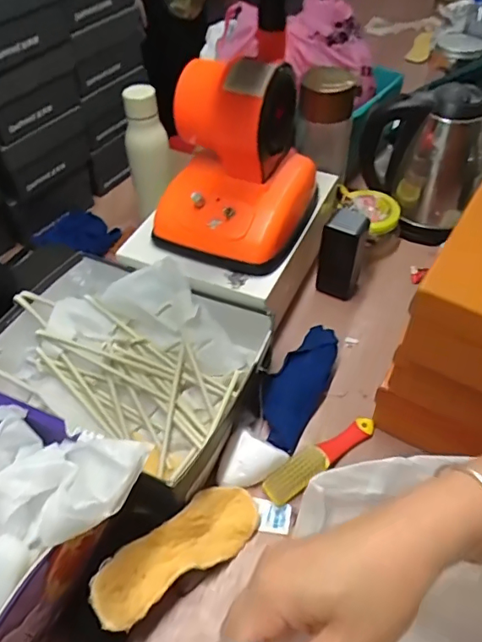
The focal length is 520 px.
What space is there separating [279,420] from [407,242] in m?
0.408

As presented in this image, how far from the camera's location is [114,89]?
2.874ft

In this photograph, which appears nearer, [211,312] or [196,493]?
[196,493]

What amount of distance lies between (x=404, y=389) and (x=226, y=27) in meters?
0.767

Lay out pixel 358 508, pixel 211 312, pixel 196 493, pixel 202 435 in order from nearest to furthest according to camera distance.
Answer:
pixel 358 508, pixel 196 493, pixel 202 435, pixel 211 312

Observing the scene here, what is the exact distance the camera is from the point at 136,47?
0.900 meters

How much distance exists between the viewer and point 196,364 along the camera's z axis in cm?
66.2

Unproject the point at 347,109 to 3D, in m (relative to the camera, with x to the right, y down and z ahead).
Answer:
(0.157, -0.312, 0.761)

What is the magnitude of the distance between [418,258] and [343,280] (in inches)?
6.64

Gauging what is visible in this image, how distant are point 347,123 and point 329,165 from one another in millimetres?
94

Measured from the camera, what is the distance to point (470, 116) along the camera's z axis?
72.8cm

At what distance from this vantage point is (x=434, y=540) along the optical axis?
10.03 inches

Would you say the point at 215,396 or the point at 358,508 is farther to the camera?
the point at 215,396

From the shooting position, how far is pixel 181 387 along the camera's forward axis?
665 mm

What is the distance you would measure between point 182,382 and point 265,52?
42.8cm

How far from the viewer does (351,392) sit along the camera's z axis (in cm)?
68.0

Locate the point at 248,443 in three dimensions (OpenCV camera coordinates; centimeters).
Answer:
(0.8, 14.2, 59.6)

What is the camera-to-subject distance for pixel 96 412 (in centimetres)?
63.7

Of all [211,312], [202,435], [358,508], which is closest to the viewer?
[358,508]

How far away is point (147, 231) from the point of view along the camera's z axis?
2.288 ft

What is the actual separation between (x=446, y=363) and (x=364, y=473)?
0.130 m

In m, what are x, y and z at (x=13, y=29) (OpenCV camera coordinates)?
(-0.296, -0.380, 0.671)

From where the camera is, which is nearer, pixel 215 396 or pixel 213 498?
pixel 213 498
